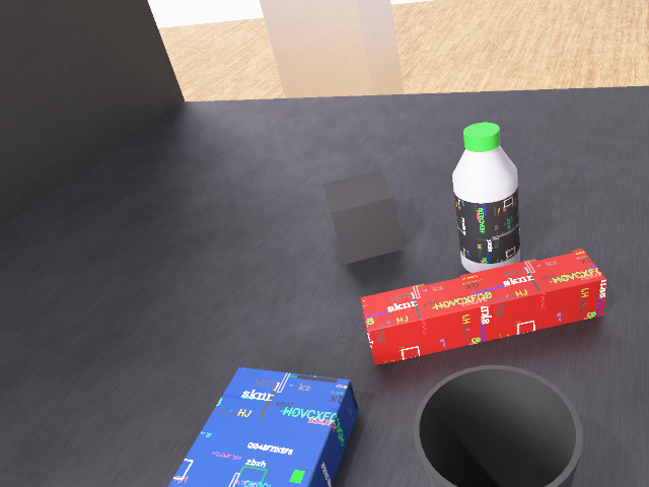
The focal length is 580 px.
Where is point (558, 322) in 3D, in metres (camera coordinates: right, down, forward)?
(0.192, 0.065, 0.468)

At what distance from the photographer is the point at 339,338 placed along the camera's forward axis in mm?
517

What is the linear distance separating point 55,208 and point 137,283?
0.981 feet

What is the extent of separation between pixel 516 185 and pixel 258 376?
272 millimetres

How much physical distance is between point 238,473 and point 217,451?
2.6 centimetres

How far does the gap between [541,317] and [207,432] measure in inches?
10.72

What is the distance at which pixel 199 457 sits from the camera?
40.2cm

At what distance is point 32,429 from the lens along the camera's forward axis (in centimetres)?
51.1

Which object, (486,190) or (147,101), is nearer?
(486,190)

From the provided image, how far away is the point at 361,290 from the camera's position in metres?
0.565

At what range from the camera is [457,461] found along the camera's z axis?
1.138ft

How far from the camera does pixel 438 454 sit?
328mm

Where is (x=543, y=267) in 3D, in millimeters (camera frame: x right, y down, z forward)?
(181, 20, 473)

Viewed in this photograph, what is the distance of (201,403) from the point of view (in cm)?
49.1

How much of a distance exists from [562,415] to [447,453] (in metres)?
0.073

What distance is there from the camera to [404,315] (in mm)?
464

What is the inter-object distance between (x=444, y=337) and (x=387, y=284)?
0.355 feet

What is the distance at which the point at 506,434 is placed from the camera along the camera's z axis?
0.343 meters

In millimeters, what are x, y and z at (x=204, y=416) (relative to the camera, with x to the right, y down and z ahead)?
(-97, 140, 478)
